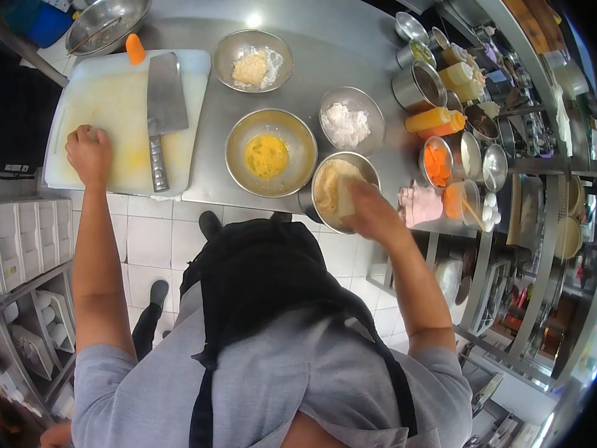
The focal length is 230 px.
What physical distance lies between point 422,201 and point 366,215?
333mm

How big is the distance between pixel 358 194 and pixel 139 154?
41.9 centimetres

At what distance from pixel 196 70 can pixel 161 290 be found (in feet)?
4.15

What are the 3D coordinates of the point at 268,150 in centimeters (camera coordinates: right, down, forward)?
(-6.0, -15.3, 46.0)

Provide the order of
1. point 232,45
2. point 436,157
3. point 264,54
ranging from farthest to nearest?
1. point 436,157
2. point 264,54
3. point 232,45

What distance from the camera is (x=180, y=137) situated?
0.38m

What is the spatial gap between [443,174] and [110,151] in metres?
0.87

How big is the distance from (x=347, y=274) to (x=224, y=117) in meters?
1.40

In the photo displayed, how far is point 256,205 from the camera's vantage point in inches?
18.94

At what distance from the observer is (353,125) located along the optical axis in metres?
0.50

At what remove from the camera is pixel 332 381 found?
17.0 centimetres

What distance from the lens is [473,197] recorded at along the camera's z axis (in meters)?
0.66

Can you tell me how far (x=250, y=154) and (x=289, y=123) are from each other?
103 millimetres

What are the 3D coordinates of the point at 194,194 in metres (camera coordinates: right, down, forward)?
(-0.213, -0.061, 0.433)

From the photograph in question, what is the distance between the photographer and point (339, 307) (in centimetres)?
30.0

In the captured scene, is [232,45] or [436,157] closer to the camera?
[232,45]

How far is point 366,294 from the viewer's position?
5.489ft

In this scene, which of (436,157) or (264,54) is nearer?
(264,54)

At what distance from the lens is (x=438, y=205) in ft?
2.05

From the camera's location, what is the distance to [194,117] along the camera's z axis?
0.38 m

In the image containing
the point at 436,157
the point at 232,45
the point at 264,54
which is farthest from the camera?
the point at 436,157

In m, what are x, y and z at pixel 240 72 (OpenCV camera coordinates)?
(-0.122, -0.336, 0.417)
